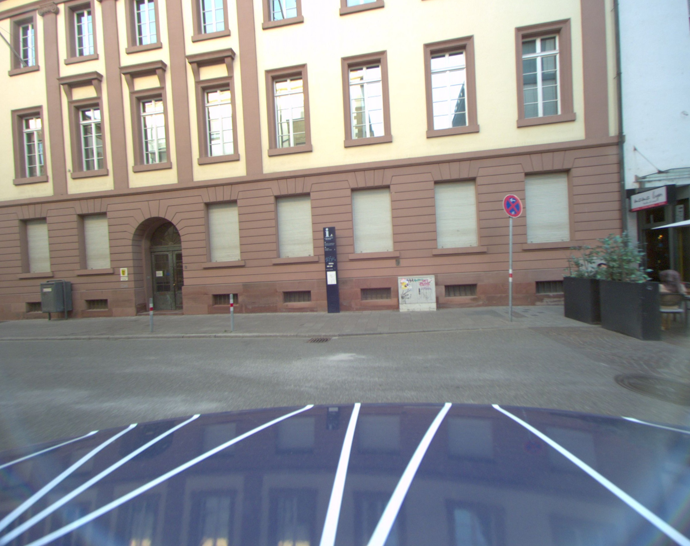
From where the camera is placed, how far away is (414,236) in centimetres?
850

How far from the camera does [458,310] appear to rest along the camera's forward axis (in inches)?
327

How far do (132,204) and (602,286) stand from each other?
47.6ft

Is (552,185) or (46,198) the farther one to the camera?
(46,198)

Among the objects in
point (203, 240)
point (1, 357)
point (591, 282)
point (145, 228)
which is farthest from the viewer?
point (145, 228)

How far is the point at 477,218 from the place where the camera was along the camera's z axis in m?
8.25

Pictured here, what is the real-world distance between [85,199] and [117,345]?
22.6ft

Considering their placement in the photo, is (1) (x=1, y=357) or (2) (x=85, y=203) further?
(2) (x=85, y=203)

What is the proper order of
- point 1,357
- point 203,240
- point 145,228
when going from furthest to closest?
point 145,228 → point 203,240 → point 1,357

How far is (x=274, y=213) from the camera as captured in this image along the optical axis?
30.9 feet

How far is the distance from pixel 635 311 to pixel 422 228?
5.19m

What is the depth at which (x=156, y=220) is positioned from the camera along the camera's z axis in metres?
10.3

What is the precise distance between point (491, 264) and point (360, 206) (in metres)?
4.55

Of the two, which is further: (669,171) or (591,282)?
(669,171)

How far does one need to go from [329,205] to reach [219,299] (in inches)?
208

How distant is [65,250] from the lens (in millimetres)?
11040

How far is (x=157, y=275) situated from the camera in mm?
11163

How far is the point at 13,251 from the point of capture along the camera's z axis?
11530mm

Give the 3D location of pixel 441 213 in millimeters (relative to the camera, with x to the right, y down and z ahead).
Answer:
(3157, -1919, 8523)

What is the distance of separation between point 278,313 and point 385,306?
368 cm

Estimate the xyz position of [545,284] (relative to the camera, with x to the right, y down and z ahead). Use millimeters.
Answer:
(6049, 358, 7777)

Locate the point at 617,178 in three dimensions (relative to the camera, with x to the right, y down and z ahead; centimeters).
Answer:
(789, -273, 731)

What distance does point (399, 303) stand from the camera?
8268 millimetres
